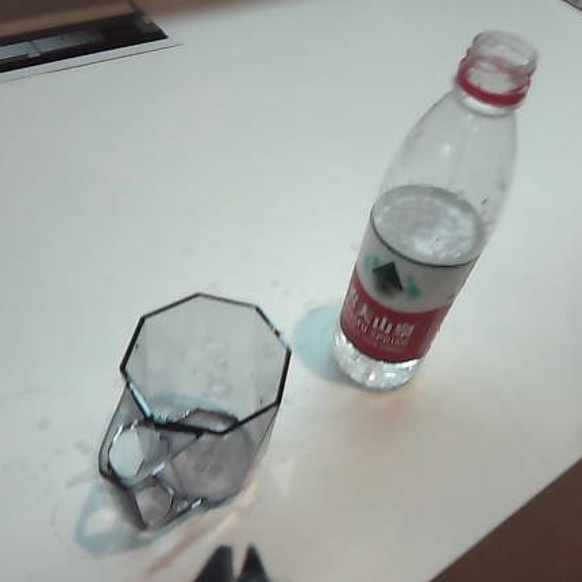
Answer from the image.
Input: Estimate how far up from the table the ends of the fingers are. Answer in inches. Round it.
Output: 10 in
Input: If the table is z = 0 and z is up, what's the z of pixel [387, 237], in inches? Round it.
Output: 5 in
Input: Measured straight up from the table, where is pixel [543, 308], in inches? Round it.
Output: 0 in
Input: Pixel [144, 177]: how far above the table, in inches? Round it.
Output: 0 in
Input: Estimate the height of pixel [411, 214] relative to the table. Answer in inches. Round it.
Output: 6 in
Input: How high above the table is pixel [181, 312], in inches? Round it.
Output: 4 in
